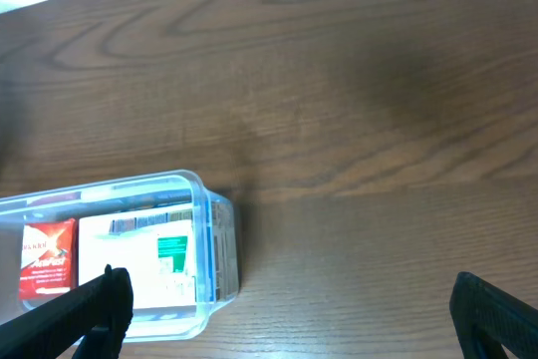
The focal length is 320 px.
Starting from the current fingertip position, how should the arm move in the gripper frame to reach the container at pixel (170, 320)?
Left 109mm, down 166mm, forward 138mm

